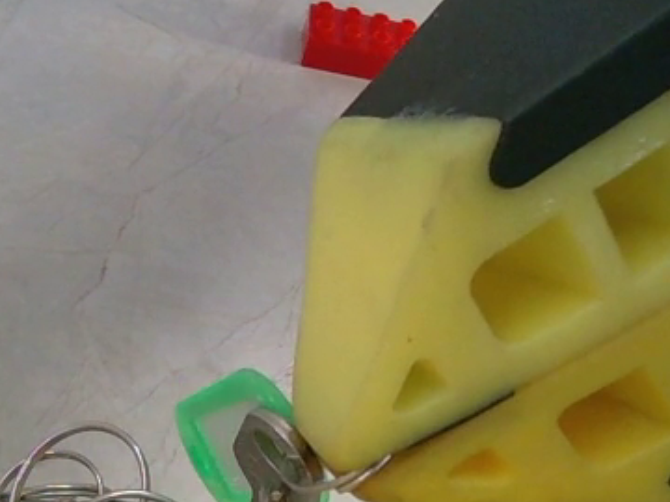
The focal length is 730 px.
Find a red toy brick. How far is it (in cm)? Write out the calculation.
Pixel: (360, 38)
Edge pixels: (351, 74), (364, 11)
Size in the image = √((364 - 351)² + (74 - 11)²) = 64 px
True size ≈ 3.7 cm
Depth = focal length × true size / size in the image = 730 × 3.7 / 64 = 42.2 cm
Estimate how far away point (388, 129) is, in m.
0.073
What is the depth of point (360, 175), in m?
0.074
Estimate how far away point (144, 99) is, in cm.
37.0
